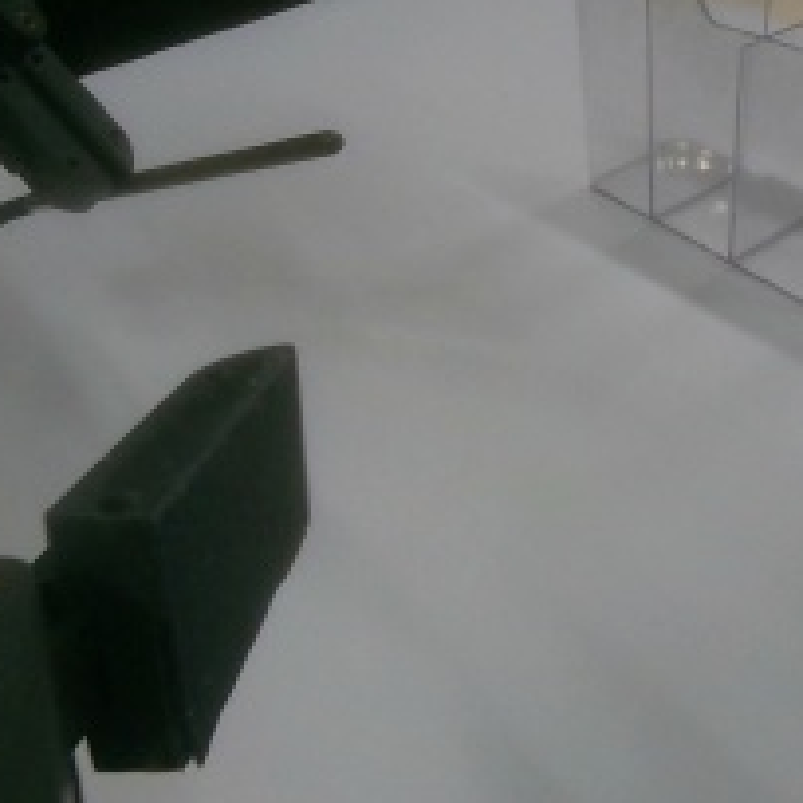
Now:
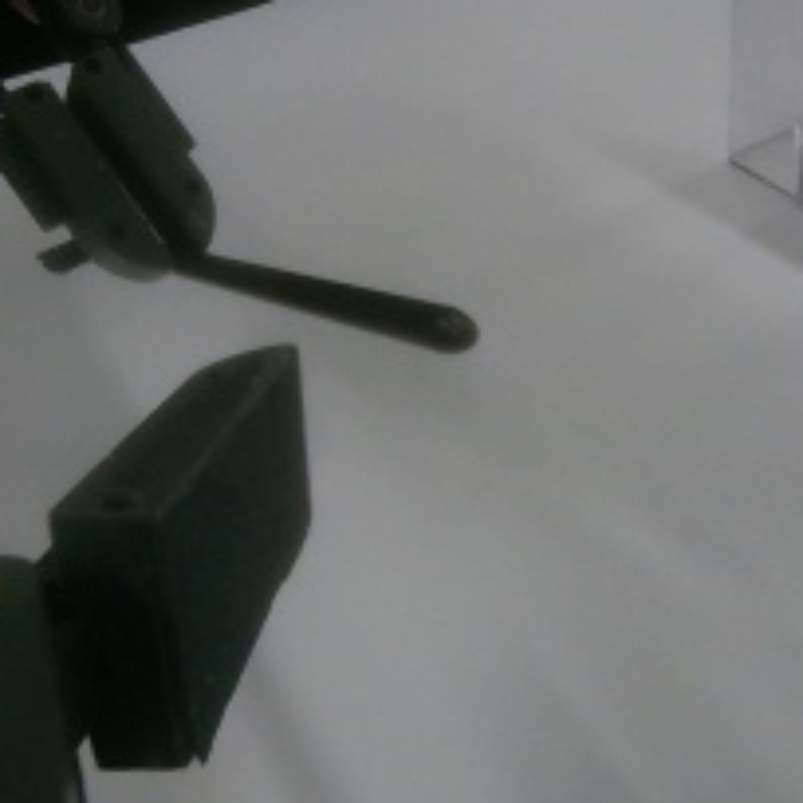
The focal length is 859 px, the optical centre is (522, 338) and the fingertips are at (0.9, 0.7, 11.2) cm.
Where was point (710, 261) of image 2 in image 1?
[575, 279]
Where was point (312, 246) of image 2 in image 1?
[215, 274]
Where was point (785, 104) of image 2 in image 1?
[632, 132]
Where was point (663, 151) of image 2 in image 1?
[531, 179]
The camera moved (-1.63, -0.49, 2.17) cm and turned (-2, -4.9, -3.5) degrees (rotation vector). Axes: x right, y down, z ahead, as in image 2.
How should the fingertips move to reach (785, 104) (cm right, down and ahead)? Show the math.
Same point in image 1: (632, 132)
Lens distortion: small
Without the rotation = (632, 132) rotated by (2, 4.9, 3.5) degrees = (723, 106)
Parallax in x = 723 - 785 = -62 px
Pixels from centre = 723 - 522 = 201 px
Depth = (focal length * move right - pixels from centre * move ahead) / parallax = (859 * (-1.63) - 201 * 2.17) / (-62) = (-1400.17 - 436.17) / (-62) = -1836.34 / (-62) = 29.6 cm
Right of the camera = (x - centre x) * depth / focal length = (785 - 522) * 29.6 / 859 = 9.1 cm
Down from the camera = (y - centre y) * depth / focal length = (104 - 338) * 29.6 / 859 = -8.1 cm
From the fingertips = (right, down, depth) - fingertips = (9.1, -8.1, 29.6) - (0.9, 0.7, 11.2) = (8.2, -8.8, 18.4) cm
Between the fingers? no
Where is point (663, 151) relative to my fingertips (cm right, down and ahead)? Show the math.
Same point in image 1: (531, 179)
Lens distortion: small
Without the rotation = (531, 179) rotated by (2, 4.9, 3.5) degrees = (616, 150)
Parallax in x = 616 - 663 = -47 px
Pixels from centre = 616 - 522 = 94 px
Depth = (focal length * move right - pixels from centre * move ahead) / parallax = (859 * (-1.63) - 94 * 2.17) / (-47) = (-1400.17 - 203.98) / (-47) = -1604.15 / (-47) = 34.1 cm
Right of the camera = (x - centre x) * depth / focal length = (663 - 522) * 34.1 / 859 = 5.6 cm
Down from the camera = (y - centre y) * depth / focal length = (151 - 338) * 34.1 / 859 = -7.4 cm
From the fingertips = (right, down, depth) - fingertips = (5.6, -7.4, 34.1) - (0.9, 0.7, 11.2) = (4.7, -8.1, 22.9) cm
Between the fingers? no
